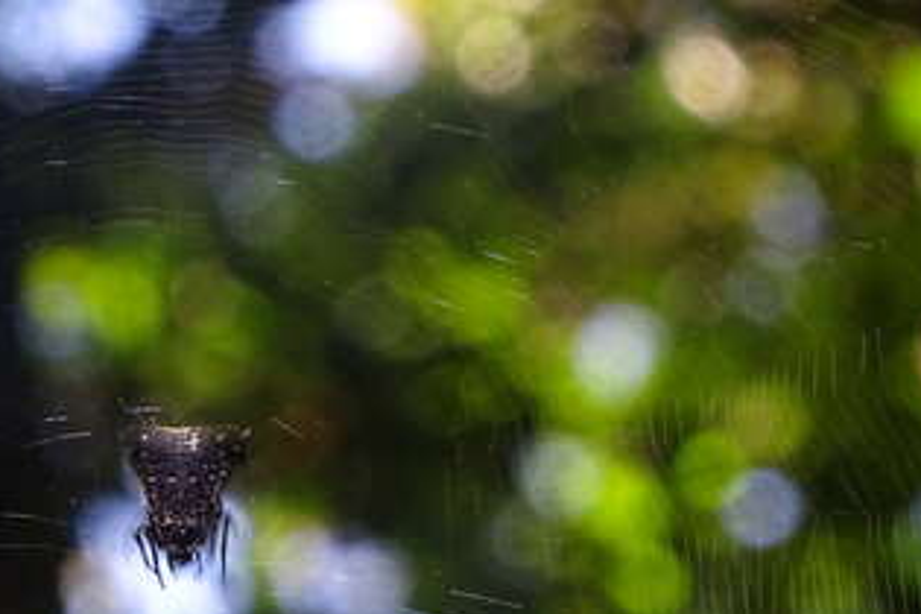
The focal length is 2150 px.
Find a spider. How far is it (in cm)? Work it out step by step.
Position in the image: (185, 489)
Endpoints: (165, 583), (194, 425)
Size in the image = √((194 - 165)² + (583 - 425)²) = 161 px
Actual size ≈ 1.2 cm
Depth = focal length × actual size / size in the image = 2150 × 1.2 / 161 = 16.0 cm
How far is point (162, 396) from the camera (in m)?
0.162
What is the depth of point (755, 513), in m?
0.163
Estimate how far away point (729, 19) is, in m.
0.163
